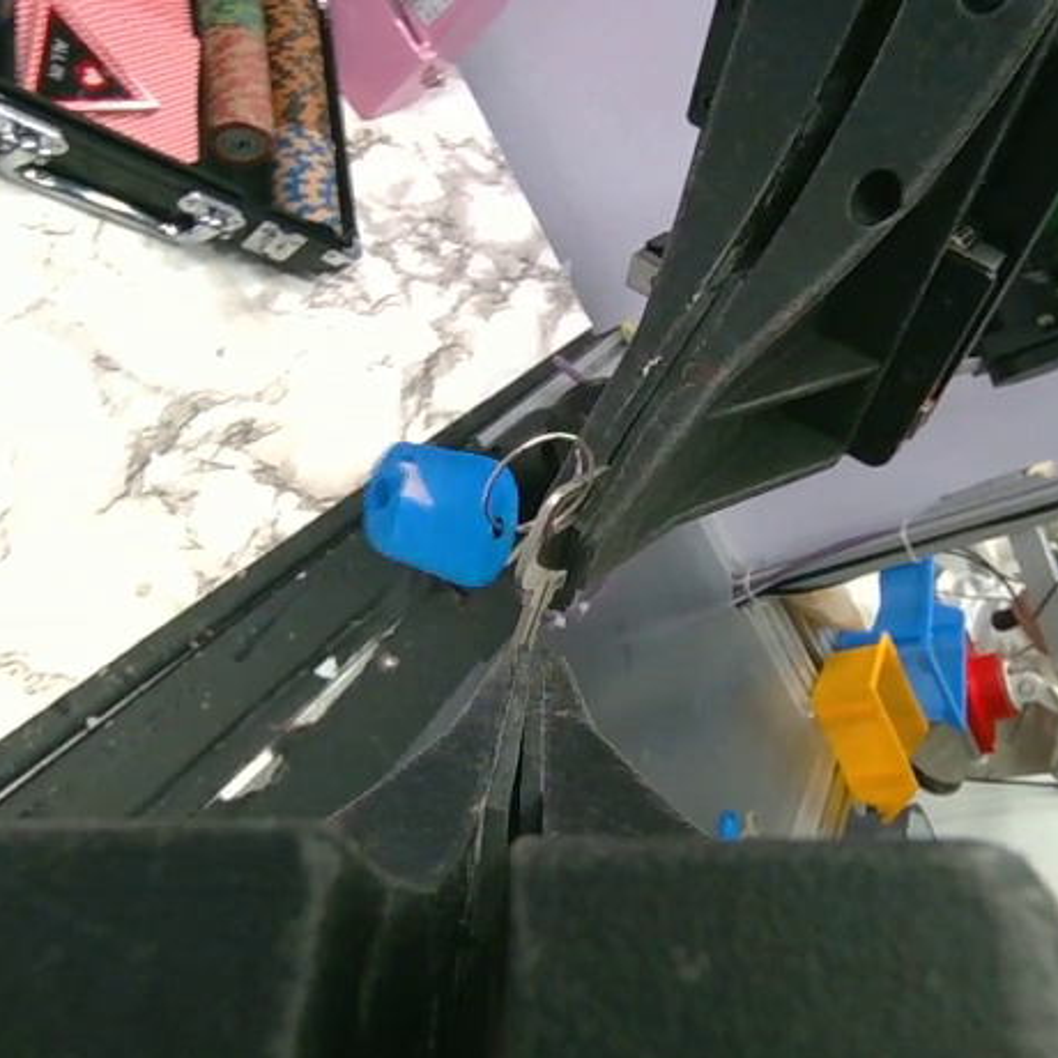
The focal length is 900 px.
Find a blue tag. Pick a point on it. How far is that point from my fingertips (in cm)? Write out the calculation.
Where the fingertips would meet: at (533, 676), depth ≈ 14.9 cm
Blue tag: at (431, 518), depth ≈ 14.4 cm
Forward = object depth − fingertip depth = 14.4 − 14.9 = -0.5 cm
Right of the fingertips ≈ -1.6 cm
Down from the fingertips ≈ -2.6 cm
Distance = √(forward² + right² + down²) = √((-0.5)² + (-1.6)² + (-2.6)²) = 3.1 cm
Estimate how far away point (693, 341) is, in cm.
15.4
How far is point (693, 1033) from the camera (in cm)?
2.9
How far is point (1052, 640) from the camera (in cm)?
82.3
